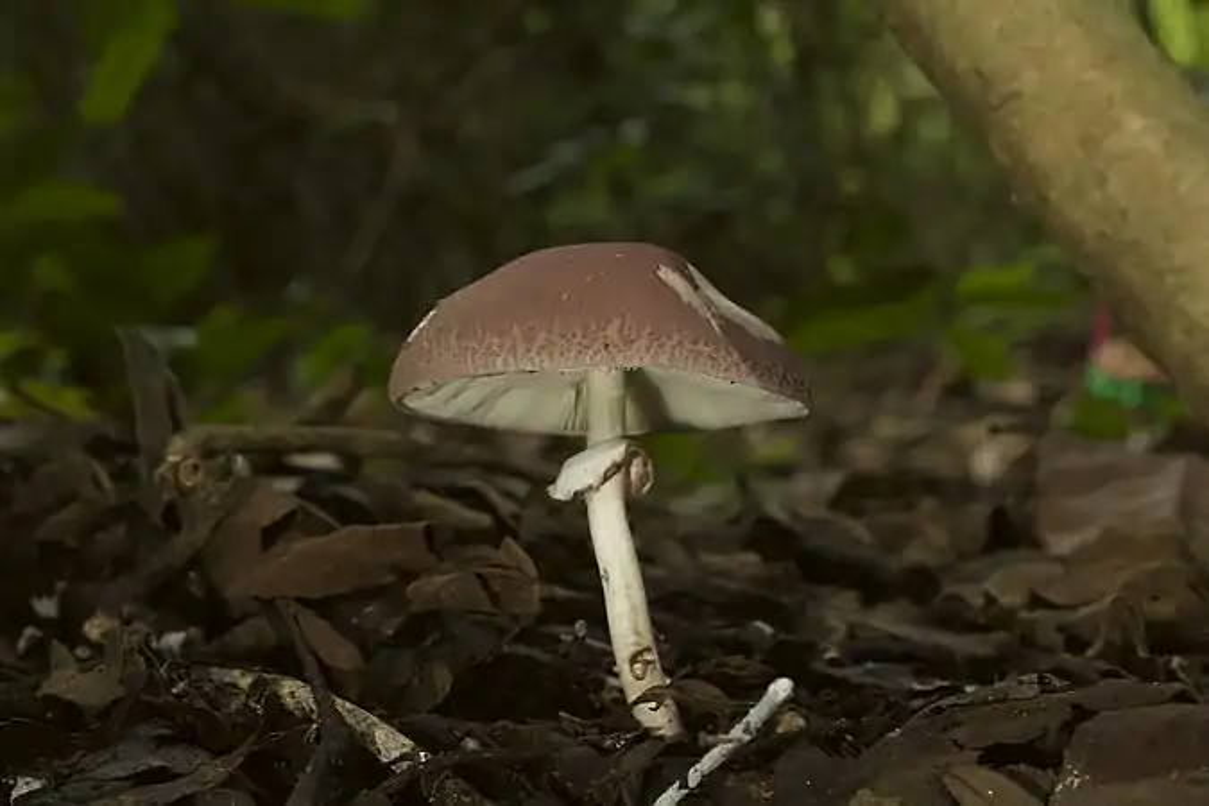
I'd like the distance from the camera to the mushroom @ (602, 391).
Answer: 495 millimeters.
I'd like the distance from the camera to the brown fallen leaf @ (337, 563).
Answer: 513 millimeters.
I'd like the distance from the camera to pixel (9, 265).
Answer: 716 millimeters.
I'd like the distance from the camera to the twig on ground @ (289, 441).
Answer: 601 millimeters.
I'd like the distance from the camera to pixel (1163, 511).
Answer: 601 millimeters.
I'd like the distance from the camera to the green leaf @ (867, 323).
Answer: 707 millimeters.
